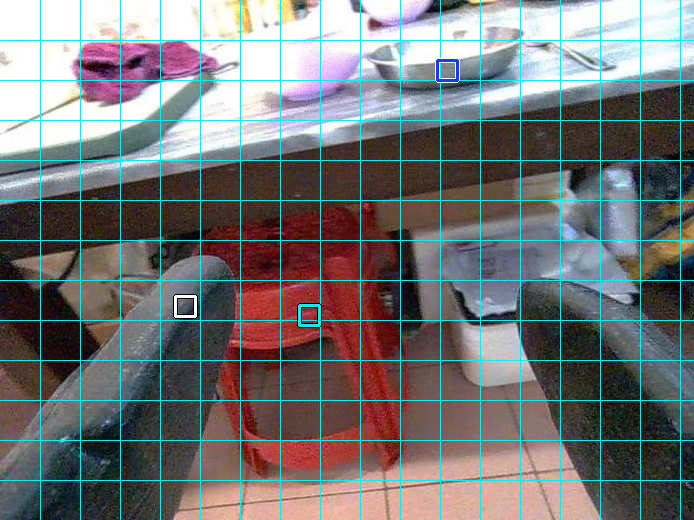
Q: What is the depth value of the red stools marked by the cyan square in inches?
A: 26
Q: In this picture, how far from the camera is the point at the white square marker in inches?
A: 3
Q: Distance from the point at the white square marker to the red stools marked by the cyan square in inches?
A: 23
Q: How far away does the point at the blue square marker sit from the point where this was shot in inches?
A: 15
